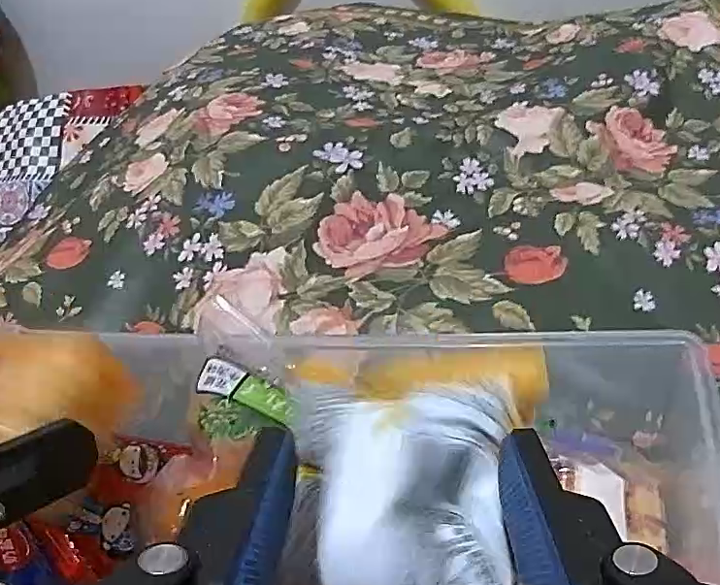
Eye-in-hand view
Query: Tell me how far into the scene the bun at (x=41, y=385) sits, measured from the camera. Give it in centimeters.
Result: 15.2
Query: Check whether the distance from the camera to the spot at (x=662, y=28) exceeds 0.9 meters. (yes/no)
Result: no
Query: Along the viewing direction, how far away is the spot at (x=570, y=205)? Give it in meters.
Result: 0.281
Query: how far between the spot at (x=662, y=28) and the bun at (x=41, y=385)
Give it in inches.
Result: 17.5
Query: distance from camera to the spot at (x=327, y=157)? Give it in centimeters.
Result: 31.8
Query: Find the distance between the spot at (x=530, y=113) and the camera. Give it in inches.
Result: 13.3
